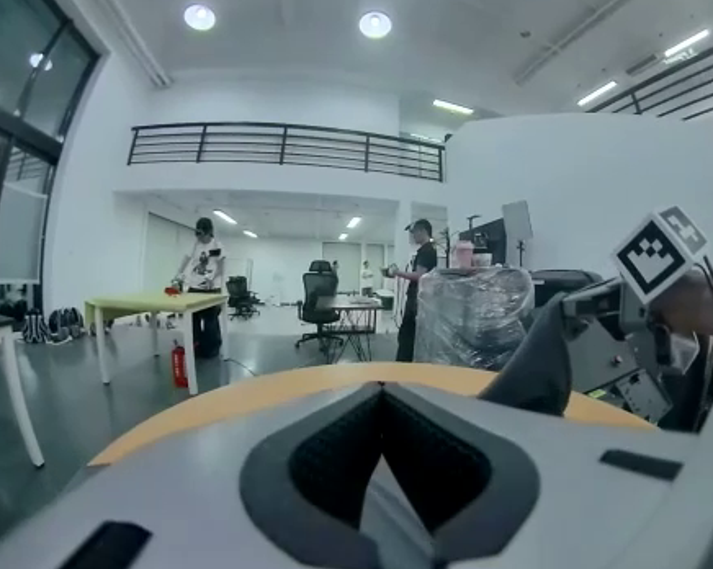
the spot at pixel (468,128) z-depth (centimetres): 339
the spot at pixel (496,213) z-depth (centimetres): 295
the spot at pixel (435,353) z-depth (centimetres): 138
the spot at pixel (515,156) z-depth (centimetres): 247
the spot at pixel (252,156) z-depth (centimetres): 385
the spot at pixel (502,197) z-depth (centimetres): 279
